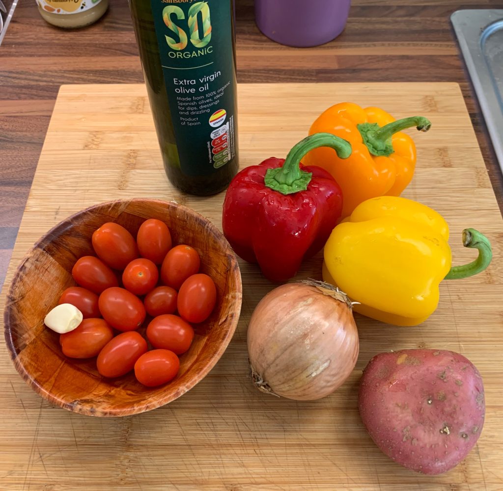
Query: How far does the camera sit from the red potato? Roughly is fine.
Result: That's 430 mm.
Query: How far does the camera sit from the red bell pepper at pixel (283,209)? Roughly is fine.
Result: That's 470 mm.
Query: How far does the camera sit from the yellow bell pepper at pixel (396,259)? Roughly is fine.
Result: That's 464 mm.
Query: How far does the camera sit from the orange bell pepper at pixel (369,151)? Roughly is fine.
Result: That's 513 mm.
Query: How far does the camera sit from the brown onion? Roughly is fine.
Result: That's 432 mm.
